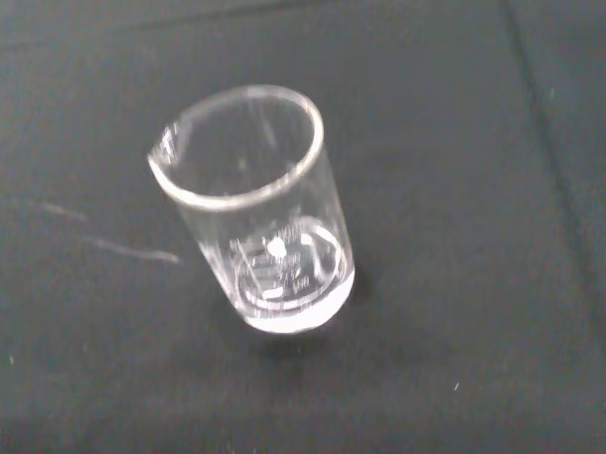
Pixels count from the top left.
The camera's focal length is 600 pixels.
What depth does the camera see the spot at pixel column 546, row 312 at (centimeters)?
27.3
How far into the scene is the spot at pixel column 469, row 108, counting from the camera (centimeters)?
37.6
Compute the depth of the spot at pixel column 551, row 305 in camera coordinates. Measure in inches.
10.8
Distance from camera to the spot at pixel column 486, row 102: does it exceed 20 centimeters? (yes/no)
yes
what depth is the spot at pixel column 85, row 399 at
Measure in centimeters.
29.2
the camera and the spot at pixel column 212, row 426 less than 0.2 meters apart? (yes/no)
no
